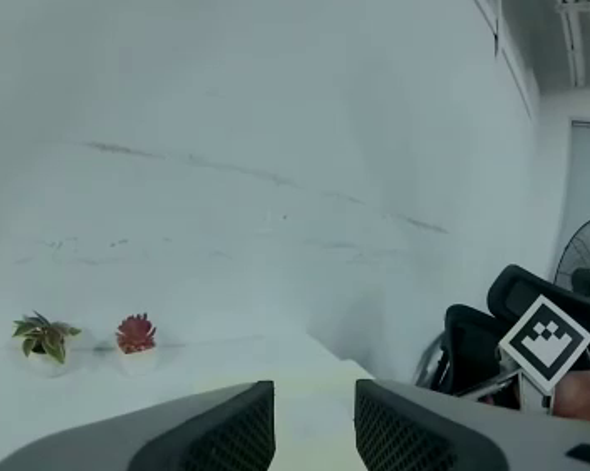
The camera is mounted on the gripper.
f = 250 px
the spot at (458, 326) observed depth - 54.8 cm
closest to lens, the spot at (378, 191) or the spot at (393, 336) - the spot at (378, 191)
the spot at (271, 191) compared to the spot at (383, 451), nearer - the spot at (383, 451)
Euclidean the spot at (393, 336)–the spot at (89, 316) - 81.5 cm
